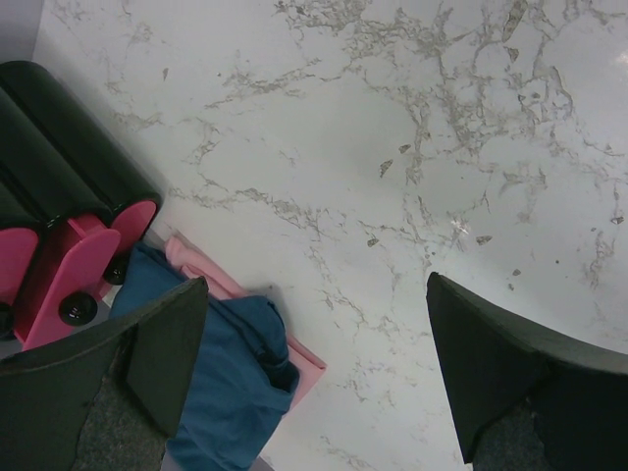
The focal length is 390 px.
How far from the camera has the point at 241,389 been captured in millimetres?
376

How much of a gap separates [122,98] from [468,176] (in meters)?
0.341

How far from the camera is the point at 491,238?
283mm

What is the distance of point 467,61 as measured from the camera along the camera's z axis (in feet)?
0.857

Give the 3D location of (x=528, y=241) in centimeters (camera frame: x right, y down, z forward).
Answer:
(15.0, 0.3, 27.3)

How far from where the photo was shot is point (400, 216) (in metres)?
0.305

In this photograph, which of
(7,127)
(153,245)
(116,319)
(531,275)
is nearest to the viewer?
(116,319)

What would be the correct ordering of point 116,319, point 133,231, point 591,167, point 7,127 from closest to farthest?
point 116,319, point 591,167, point 7,127, point 133,231

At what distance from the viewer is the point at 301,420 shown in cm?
39.8

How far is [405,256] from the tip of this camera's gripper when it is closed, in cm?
17.8

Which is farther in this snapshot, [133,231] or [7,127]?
[133,231]

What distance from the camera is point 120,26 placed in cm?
36.7

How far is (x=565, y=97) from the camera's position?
24.4 cm

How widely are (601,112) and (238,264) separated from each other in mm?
311

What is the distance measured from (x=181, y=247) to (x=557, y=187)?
1.089 ft

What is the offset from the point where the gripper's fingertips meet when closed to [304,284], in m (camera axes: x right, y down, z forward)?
(-0.012, 0.025, 0.206)

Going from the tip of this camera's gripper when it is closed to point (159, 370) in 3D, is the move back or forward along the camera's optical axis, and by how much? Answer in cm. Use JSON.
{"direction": "back", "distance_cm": 4.4}

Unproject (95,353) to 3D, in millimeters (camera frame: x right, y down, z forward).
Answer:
(-46, 24, 78)

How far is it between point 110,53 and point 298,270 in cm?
28.7

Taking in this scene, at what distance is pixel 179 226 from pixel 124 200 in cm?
6.3

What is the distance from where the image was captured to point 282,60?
1.025 ft

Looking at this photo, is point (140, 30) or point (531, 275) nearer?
point (531, 275)

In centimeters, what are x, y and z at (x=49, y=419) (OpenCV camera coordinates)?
(-4.5, 3.0, 6.3)

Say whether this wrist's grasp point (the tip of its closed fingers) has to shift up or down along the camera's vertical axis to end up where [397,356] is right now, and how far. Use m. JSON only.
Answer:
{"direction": "down", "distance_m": 0.086}

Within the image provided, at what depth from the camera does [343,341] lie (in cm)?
35.4

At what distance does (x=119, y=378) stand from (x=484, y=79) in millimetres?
273

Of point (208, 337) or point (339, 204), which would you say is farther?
point (208, 337)
